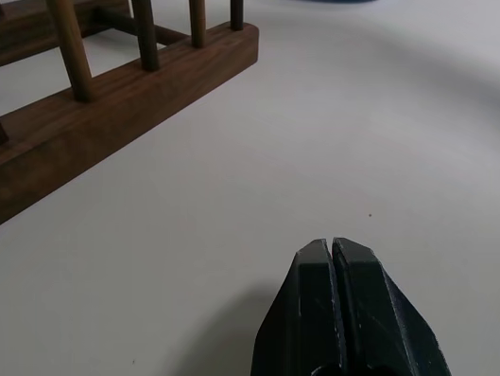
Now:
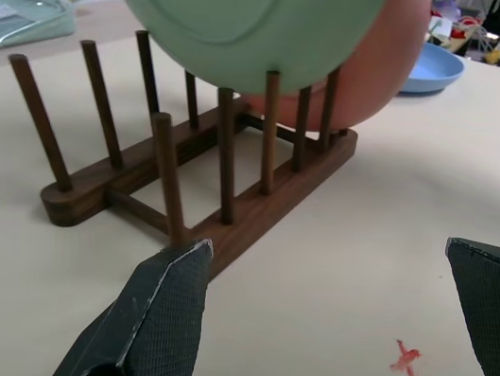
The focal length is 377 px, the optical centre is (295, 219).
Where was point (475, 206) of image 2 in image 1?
[423, 123]
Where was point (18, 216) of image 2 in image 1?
out of view
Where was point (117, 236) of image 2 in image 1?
out of view
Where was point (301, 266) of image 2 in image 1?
[149, 217]
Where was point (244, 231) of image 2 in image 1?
[38, 164]
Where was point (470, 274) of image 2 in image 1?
on the gripper
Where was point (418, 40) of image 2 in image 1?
out of view
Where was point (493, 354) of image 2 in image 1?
on the gripper
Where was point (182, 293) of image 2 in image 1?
on the gripper
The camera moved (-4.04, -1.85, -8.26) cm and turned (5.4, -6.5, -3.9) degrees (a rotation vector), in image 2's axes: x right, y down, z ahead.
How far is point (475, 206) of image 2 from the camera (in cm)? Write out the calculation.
In image 1: (423, 123)
Lens distortion: small
Without the rotation = (423, 123) rotated by (-5.4, 6.5, 3.9) degrees = (475, 167)
Parallax in y = 167 − 206 = -39 px
Pixels from centre = 167 − 219 = -52 px
Depth = (focal length × move down − pixels from centre × move ahead) / parallax = (377 × (-1.85) − (-52) × (-8.26)) / (-39) = (-697.45 − 429.52) / (-39) = -1126.97 / (-39) = 28.9 cm
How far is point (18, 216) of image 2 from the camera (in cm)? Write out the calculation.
In image 1: out of view, so can't triangulate
Estimated depth ≈ 22.2 cm
